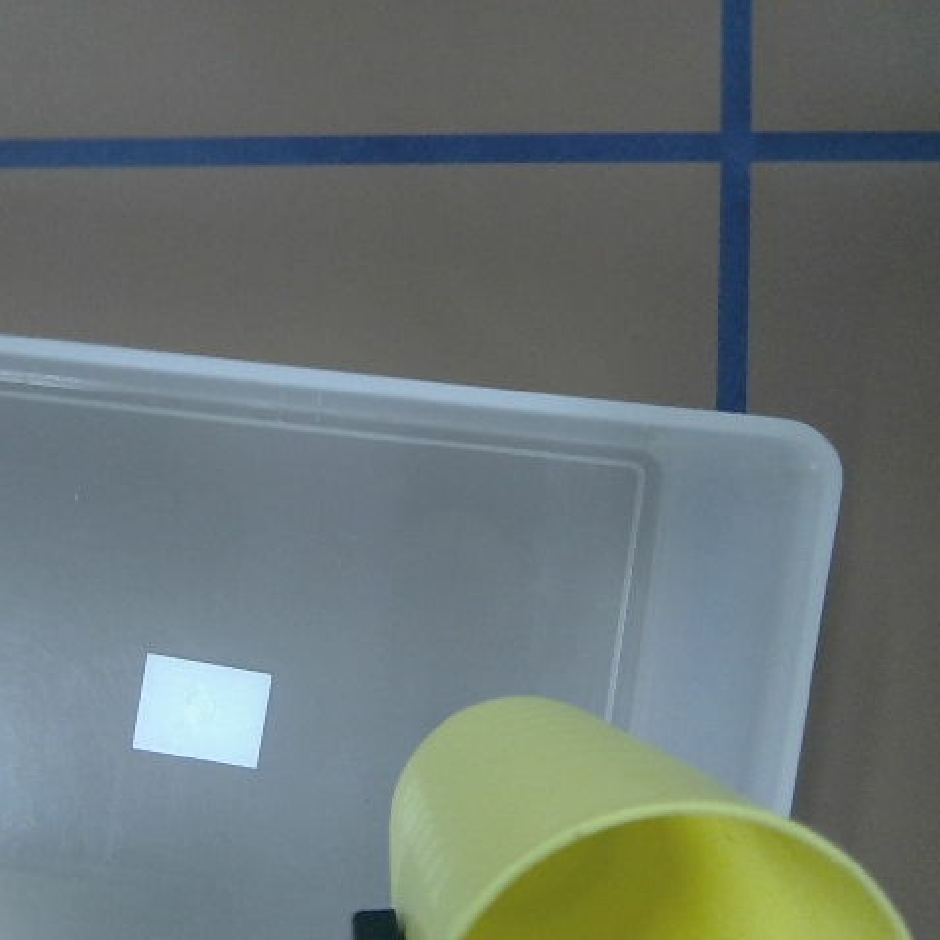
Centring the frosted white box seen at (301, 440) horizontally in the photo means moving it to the right.
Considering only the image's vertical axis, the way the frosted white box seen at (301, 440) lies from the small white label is up.
